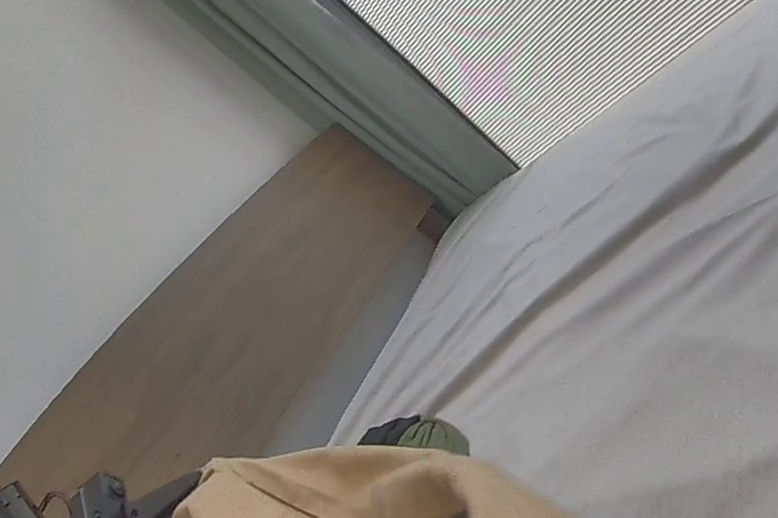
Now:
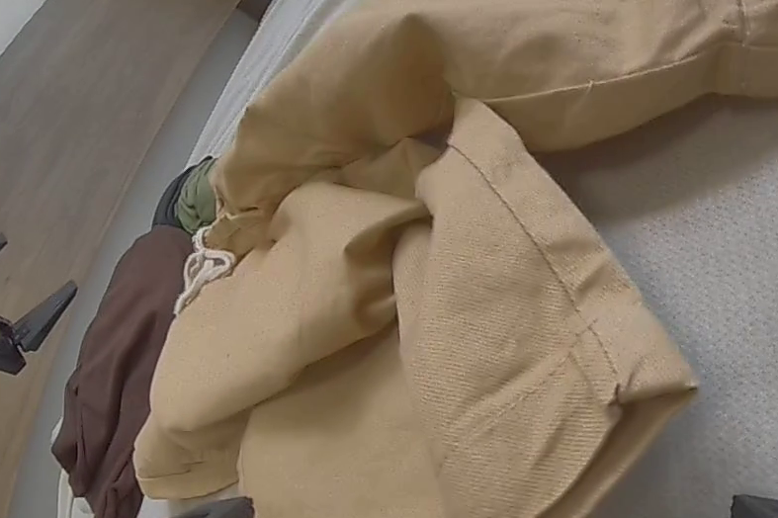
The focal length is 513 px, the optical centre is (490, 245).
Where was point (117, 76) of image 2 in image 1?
[305, 282]
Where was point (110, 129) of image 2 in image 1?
[294, 331]
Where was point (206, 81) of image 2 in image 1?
[382, 295]
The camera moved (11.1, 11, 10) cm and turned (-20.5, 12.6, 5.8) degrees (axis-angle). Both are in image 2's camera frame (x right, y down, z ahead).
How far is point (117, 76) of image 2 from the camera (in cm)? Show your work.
Match in image 1: (305, 282)
Lens distortion: too large to triangulate
Depth by eye ≈ 94.7 cm
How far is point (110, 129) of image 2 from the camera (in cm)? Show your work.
Match in image 1: (294, 331)
Lens distortion: too large to triangulate
Depth by eye ≈ 91.4 cm
